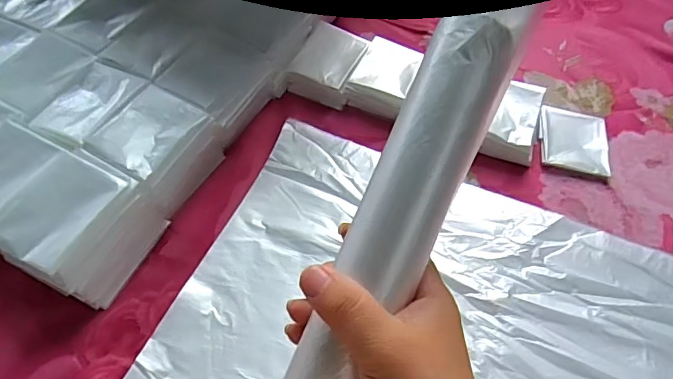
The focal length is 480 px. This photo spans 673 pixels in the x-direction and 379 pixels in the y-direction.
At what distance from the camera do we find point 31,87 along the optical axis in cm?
41.9

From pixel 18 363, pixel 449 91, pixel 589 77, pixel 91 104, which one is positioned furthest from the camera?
pixel 589 77

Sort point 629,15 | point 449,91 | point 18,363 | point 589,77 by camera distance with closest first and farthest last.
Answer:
point 449,91 → point 18,363 → point 589,77 → point 629,15

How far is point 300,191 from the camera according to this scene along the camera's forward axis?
437 millimetres

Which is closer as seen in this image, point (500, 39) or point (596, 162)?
point (500, 39)

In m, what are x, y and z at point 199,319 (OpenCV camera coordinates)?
(-0.105, 0.100, 0.366)

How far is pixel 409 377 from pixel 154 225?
0.283 metres

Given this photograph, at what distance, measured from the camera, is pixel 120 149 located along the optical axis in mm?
384

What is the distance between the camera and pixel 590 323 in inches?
14.63

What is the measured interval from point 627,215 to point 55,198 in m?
0.485

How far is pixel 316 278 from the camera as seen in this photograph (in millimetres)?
209

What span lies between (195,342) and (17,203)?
17.0cm

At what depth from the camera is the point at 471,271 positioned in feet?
1.296

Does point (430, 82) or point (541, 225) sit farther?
point (541, 225)

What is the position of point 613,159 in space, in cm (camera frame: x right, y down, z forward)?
(27.4, -3.0, 47.2)

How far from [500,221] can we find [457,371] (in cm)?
24.4

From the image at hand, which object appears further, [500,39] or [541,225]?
[541,225]

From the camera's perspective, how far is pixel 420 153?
0.732 feet

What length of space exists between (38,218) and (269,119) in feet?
0.731

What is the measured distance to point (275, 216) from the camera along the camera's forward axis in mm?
420

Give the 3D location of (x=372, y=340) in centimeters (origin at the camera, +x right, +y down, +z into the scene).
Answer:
(1.4, 6.0, 19.0)

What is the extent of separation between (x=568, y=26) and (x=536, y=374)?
432mm

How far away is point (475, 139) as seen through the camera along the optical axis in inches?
9.27
